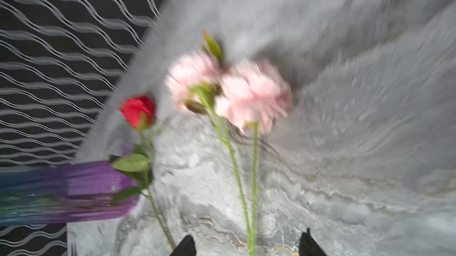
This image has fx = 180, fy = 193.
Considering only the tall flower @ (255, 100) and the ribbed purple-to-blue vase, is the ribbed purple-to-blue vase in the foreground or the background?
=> The background
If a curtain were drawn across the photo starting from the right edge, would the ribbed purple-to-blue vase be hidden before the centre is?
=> No
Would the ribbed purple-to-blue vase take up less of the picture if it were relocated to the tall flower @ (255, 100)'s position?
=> No
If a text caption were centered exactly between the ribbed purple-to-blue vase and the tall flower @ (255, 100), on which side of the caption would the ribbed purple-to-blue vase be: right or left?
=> Left
